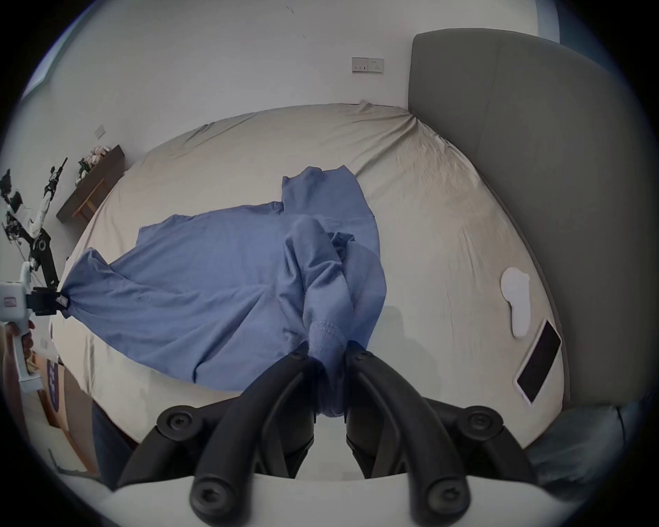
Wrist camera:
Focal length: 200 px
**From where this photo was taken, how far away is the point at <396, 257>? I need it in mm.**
About 312 mm.

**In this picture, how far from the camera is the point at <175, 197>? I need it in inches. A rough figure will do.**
About 19 in.

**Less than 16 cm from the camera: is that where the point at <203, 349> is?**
No.

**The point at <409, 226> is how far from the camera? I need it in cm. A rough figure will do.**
About 35 cm.

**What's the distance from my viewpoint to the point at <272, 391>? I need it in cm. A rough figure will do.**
About 6 cm.

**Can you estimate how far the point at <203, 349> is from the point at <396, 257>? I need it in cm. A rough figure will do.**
About 33 cm.

